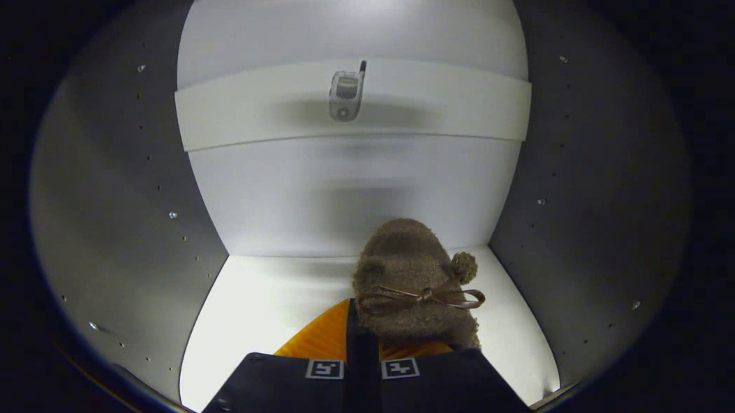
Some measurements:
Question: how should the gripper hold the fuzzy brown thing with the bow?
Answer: gently, without pulling the bow

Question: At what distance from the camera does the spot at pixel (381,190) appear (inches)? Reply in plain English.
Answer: The depth of the spot at pixel (381,190) is 8.0 inches.

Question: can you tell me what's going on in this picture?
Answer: a gripper with orange fingers is at a fuzzy brown item with a ribbon bow, inside a white space with grey sides and a phone picture on the back.

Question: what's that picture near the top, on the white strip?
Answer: an old-style mobile phone with an antenna

